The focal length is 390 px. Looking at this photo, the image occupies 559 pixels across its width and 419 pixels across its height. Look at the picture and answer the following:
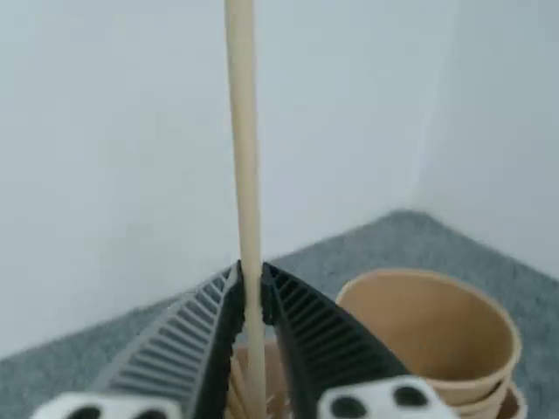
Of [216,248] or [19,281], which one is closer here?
[19,281]

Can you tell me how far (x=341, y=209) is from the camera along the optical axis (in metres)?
0.62

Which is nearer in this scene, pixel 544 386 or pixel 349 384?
pixel 349 384

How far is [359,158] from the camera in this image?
1.978ft

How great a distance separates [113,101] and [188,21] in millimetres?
100

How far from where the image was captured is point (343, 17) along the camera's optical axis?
479mm

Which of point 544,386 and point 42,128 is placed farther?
point 544,386

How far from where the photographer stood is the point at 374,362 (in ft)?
0.28

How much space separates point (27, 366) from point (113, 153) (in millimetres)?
217

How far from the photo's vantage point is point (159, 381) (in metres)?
0.08

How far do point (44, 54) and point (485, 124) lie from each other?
0.58m

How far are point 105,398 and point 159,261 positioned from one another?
1.264 ft

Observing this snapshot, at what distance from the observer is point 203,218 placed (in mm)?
460

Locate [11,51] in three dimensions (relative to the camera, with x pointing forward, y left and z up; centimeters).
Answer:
(29.1, 19.7, 11.7)

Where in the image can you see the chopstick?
(245, 175)

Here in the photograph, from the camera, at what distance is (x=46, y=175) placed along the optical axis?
1.106 ft

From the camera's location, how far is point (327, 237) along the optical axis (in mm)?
621

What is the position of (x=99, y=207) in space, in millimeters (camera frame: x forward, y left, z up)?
(377, 170, 3)
